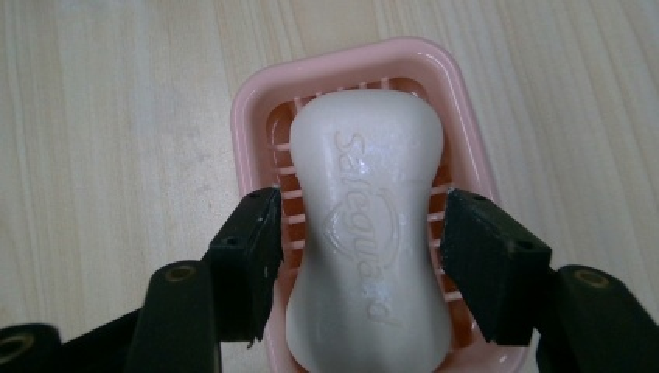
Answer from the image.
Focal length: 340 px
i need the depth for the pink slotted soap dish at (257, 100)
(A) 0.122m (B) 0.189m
A
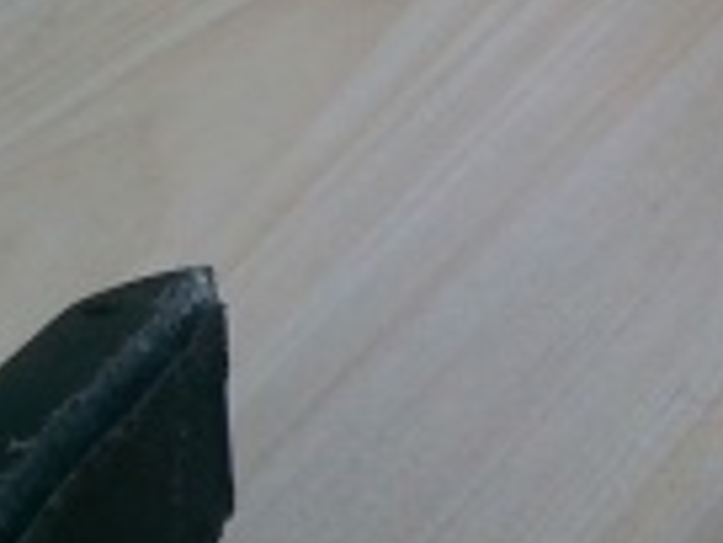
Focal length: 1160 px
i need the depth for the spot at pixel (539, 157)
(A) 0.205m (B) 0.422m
A
